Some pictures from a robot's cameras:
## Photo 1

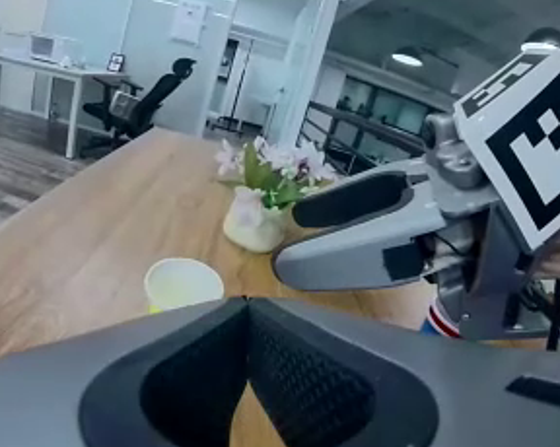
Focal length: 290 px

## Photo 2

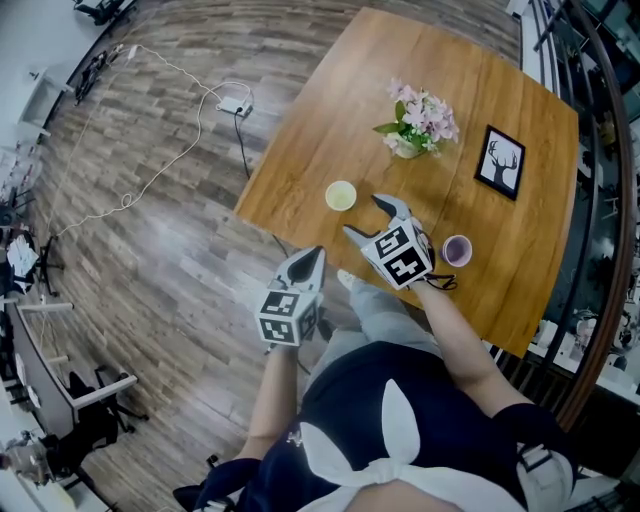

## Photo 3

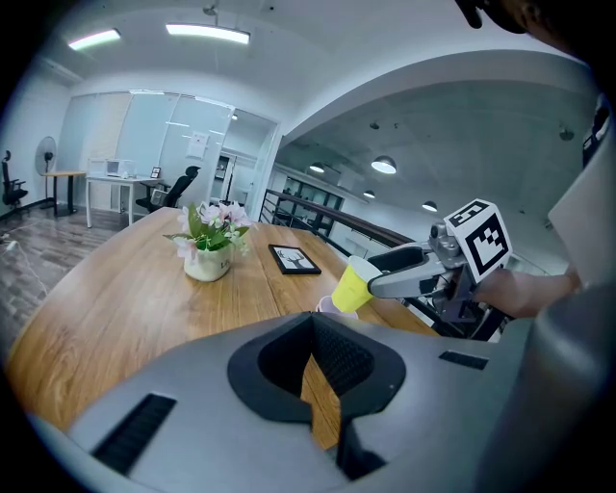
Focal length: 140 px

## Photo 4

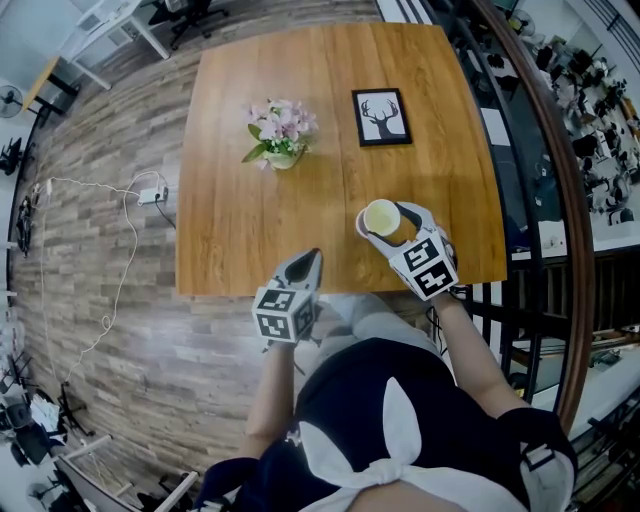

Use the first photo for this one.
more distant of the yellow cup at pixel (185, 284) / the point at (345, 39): The point at (345, 39)
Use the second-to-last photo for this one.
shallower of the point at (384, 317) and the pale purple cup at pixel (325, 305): The pale purple cup at pixel (325, 305)
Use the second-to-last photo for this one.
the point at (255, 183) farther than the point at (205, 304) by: 301 cm
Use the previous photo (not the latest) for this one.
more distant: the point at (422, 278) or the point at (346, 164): The point at (346, 164)
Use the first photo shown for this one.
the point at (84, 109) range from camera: 213 cm
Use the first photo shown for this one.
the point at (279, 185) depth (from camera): 45 cm
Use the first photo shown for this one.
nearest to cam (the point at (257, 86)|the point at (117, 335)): The point at (117, 335)
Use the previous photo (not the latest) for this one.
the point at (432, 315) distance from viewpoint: 46 cm
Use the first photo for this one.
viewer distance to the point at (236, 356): 10 cm
